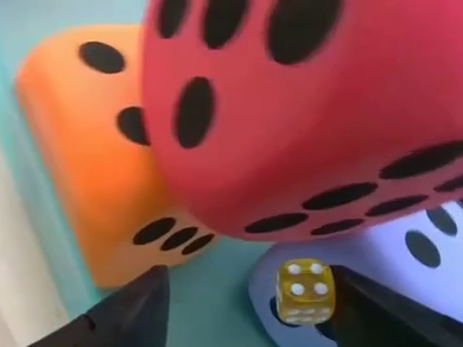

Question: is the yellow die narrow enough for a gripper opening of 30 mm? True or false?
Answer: True.

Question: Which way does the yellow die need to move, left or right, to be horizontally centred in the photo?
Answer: Left.

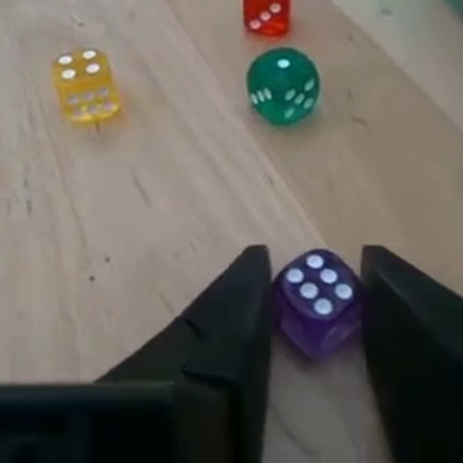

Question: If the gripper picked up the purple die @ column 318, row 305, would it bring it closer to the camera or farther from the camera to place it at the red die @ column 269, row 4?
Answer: Farther.

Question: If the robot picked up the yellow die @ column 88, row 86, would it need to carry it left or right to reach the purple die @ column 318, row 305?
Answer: Right.

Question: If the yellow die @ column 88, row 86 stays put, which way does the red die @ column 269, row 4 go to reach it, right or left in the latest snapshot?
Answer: Left.

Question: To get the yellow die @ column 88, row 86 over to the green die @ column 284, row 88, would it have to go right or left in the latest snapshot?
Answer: Right.

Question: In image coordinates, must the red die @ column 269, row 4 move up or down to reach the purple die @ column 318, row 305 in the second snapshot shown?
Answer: Down.

